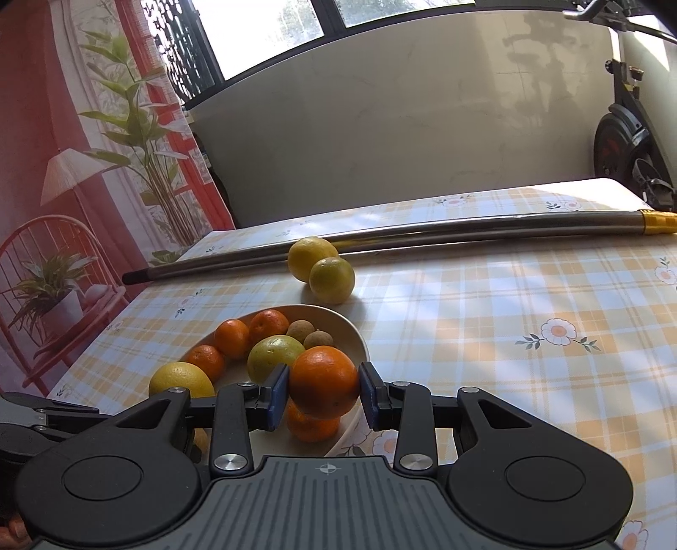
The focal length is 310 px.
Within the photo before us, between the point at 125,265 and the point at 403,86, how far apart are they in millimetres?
1316

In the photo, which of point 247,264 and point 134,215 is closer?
point 247,264

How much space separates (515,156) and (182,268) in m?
1.393

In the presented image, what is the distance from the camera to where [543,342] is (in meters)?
0.197

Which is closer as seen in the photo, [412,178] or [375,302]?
[375,302]

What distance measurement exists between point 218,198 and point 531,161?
1.367m

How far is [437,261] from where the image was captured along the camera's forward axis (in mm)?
333

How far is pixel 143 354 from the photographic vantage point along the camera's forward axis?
0.380m

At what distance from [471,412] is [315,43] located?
173.5 centimetres

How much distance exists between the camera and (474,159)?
4.021 feet

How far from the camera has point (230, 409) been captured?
81 mm

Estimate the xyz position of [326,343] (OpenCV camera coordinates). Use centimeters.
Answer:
(0.2, 3.8, 25.0)

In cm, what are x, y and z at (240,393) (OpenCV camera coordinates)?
(-2.6, 3.0, 9.2)

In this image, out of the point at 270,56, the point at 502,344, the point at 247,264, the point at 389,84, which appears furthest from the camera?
the point at 270,56

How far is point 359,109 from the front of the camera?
50.33 inches

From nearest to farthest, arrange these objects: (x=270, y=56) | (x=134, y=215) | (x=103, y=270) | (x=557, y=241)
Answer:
1. (x=557, y=241)
2. (x=103, y=270)
3. (x=134, y=215)
4. (x=270, y=56)

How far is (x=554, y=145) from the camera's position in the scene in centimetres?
101.3

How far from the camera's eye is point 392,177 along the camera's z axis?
4.692 feet

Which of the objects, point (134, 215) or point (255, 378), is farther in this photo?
point (134, 215)

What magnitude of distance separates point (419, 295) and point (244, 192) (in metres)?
1.700

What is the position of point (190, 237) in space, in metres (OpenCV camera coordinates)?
(-0.475, -0.207, 1.049)

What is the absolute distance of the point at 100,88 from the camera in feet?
2.168

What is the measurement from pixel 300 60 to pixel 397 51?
46.3 centimetres
